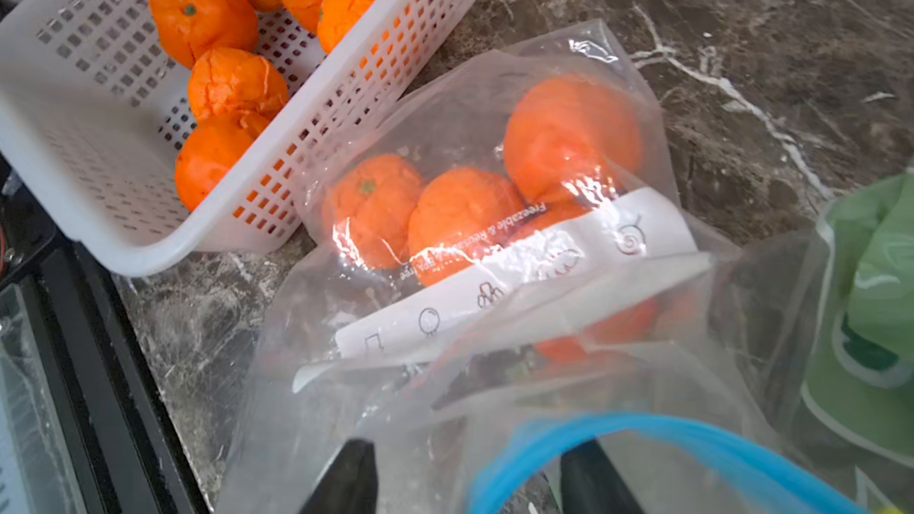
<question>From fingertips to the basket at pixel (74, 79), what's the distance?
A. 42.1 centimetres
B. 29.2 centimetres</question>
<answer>A</answer>
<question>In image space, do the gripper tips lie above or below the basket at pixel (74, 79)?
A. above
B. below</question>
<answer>B</answer>
